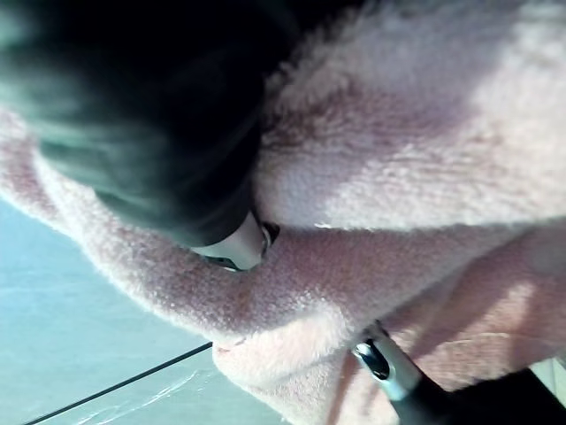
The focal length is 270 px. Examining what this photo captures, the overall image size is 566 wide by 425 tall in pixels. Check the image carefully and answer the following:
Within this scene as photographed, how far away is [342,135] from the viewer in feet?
0.210

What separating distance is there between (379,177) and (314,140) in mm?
21

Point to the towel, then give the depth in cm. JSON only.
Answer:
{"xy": [424, 133], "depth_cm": 6.2}

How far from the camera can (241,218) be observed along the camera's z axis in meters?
0.081

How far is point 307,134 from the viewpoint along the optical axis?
0.066 m

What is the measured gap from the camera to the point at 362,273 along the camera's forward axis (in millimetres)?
87

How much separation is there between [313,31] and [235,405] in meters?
0.383

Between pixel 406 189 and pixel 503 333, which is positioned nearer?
pixel 406 189

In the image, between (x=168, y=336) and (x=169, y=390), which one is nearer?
(x=168, y=336)

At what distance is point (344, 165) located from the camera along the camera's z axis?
0.077 metres

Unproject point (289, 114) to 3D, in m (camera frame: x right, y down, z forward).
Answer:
(0.003, -0.027, 0.068)

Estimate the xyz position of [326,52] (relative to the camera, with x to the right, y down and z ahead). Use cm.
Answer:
(1.1, -3.8, 6.0)

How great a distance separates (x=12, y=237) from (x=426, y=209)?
0.899 feet

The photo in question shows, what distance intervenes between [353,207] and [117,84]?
6.5 cm

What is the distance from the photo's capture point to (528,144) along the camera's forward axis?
0.202ft

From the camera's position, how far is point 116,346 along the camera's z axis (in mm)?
268

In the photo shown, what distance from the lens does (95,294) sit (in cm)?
23.0

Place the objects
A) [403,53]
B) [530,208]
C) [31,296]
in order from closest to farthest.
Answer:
[403,53], [530,208], [31,296]
